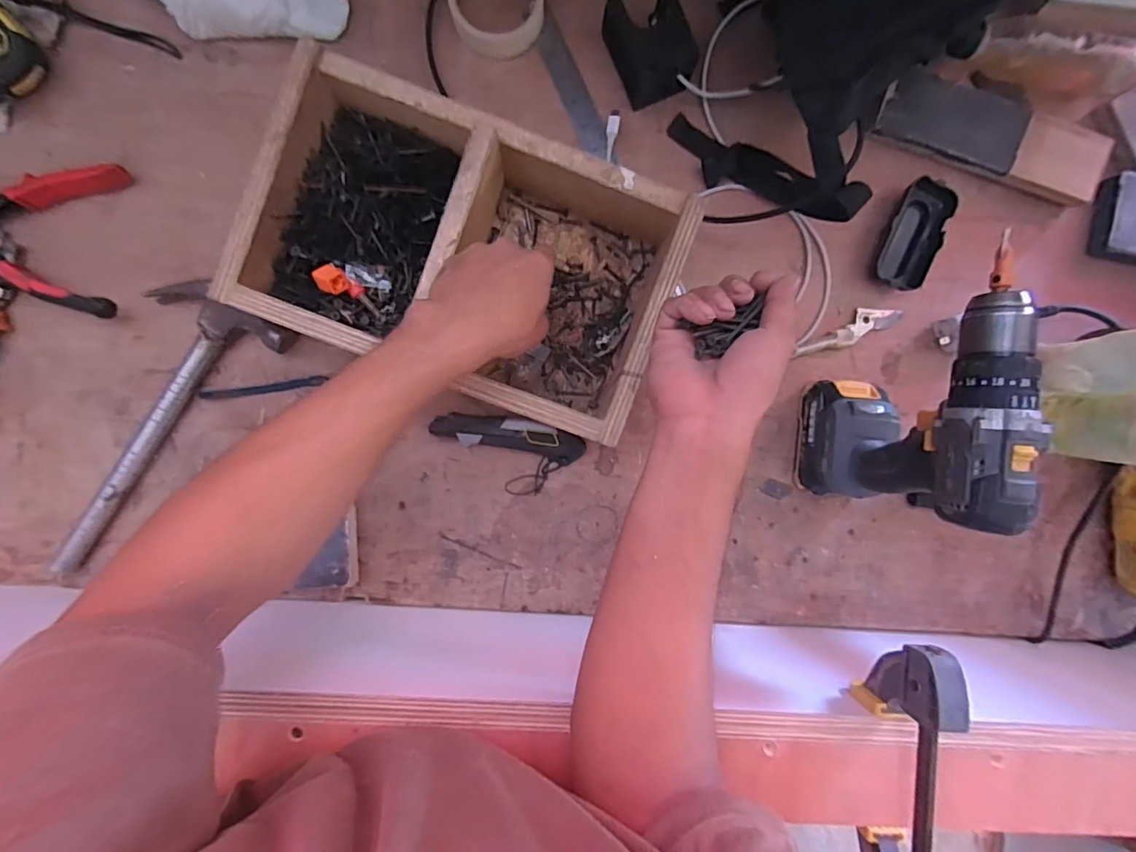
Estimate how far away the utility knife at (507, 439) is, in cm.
52.0
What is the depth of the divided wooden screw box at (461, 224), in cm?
45.3
